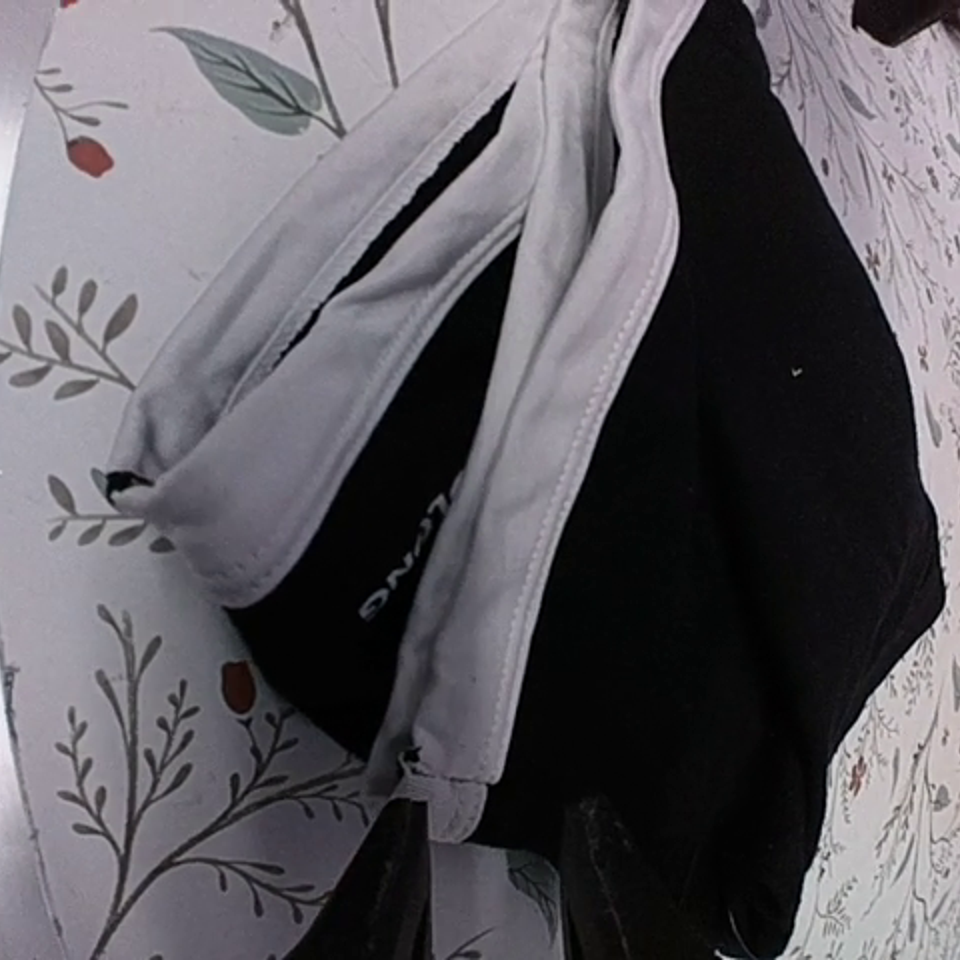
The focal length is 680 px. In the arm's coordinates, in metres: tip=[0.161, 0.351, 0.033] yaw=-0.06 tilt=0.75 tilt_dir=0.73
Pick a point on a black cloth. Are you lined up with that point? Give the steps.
Black cloth: pixel (749, 571)
Where the gripper would land, going straight down: (459, 800)
Gap right in the picture ≈ 0.070 m
Gap up in the picture ≈ 0.033 m
Picture right, in the arm's axes = (cos(yaw), sin(yaw)) = (cos(-0.06), sin(-0.06)) = (0.998, -0.060)
Picture up, in the arm's axes = (-sin(yaw), cos(yaw)) = (0.060, 0.998)
Move = gap right × picture right + gap up × picture up = 0.070 × (0.998, -0.060) + 0.033 × (0.060, 0.998) = (0.072, 0.029) m
New position = tip + move = (0.161, 0.351) + (0.072, 0.029) = (0.233, 0.380) m
Distance to move = √(0.072² + 0.029²) = 0.078 m
Lined up (within 0.02 m)? 0.078 ≥ 0.02, so no
